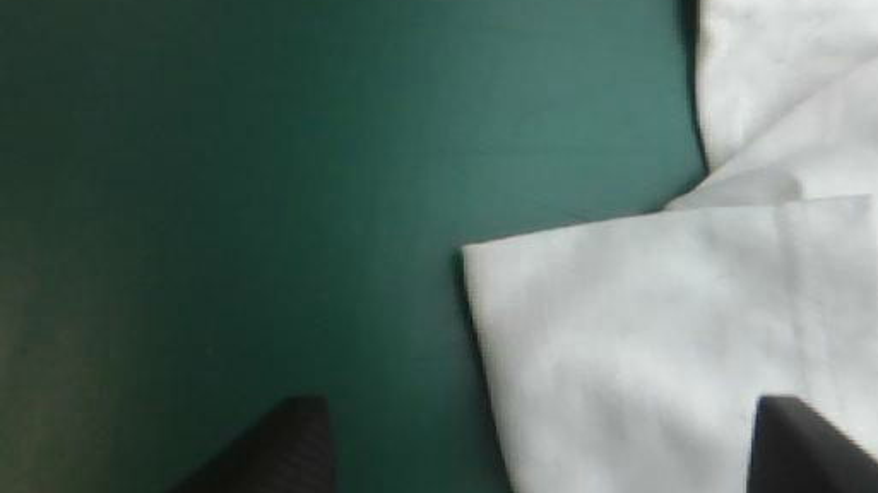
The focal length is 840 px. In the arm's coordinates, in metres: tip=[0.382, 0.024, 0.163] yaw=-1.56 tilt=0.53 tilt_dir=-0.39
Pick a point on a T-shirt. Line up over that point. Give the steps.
T-shirt: at (685, 379)
Where the gripper would land: (472, 412)
Offset right in the picture ≈ 0.050 m
Offset up in the picture ≈ 0.005 m
Picture right, in the arm's axes = (cos(yaw), sin(yaw)) = (cos(-1.56), sin(-1.56)) = (0.011, -1.000)
Picture up, in the arm's axes = (-sin(yaw), cos(yaw)) = (1.000, 0.011)
Move = offset right * picture right + offset up * picture up = 0.050 * (0.011, -1.000) + 0.005 * (1.000, 0.011) = (0.006, -0.050) m
Target = tip + move = (0.382, 0.024) + (0.006, -0.050) = (0.388, -0.026) m
Distance to move = sqrt(0.006^2 + (-0.050)^2) = 0.050 m
Already lined up (within 0.02 m)? 0.050 >= 0.02, so no
